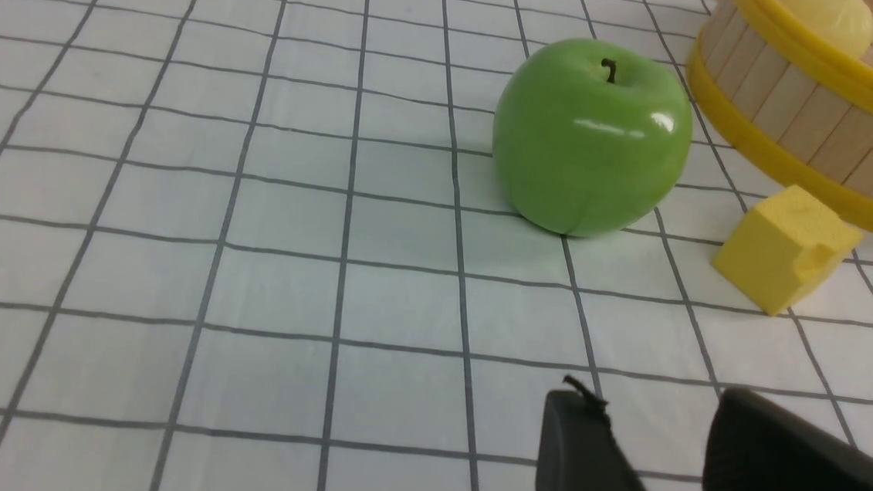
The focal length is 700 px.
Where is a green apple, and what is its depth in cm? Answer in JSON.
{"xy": [593, 110], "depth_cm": 26.2}
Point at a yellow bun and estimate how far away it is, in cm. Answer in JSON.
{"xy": [833, 12], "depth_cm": 37.6}
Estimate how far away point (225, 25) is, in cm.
38.0
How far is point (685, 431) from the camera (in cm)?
25.2
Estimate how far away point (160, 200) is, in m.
0.28
